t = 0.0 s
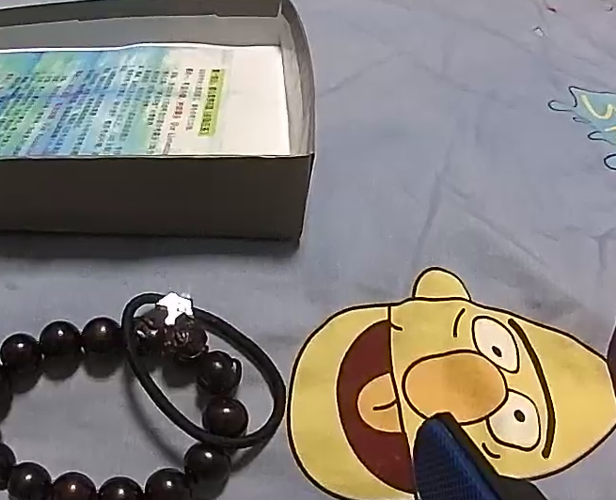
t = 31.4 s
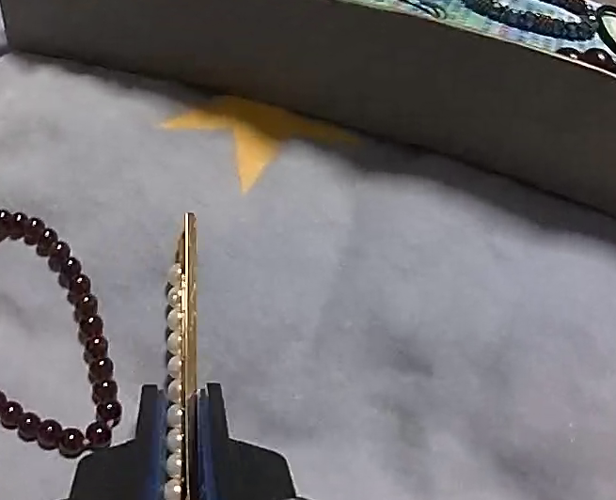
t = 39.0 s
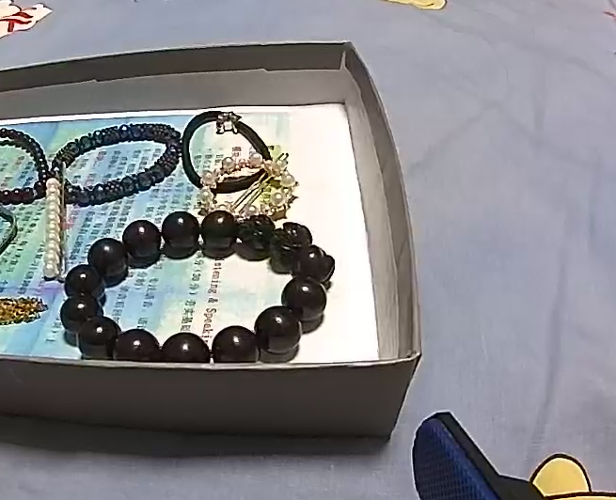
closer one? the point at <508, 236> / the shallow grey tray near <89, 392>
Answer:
the shallow grey tray near <89, 392>
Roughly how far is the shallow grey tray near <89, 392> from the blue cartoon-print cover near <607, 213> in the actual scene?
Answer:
228 mm
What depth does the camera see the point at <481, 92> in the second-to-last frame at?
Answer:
130 mm
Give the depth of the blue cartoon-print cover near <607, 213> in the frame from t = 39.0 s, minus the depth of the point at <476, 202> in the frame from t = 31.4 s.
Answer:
101 mm
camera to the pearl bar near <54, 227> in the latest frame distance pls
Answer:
217 mm
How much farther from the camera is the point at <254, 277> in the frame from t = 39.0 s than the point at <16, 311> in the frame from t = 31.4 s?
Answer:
74 mm
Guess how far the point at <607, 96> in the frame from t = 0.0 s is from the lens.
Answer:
374 mm
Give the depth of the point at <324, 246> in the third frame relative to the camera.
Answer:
213 mm
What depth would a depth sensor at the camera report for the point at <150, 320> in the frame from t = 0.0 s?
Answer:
186 mm
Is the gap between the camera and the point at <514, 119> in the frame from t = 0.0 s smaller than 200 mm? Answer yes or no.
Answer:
no
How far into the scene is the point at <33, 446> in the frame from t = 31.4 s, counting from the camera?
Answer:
112 mm
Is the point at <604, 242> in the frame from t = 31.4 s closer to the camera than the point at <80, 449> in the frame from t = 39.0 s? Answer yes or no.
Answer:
yes
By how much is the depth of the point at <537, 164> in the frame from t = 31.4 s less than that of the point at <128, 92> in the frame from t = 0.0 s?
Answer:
157 mm
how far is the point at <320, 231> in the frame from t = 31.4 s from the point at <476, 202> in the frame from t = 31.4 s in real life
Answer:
40 mm
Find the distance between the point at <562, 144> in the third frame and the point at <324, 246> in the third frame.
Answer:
157 mm
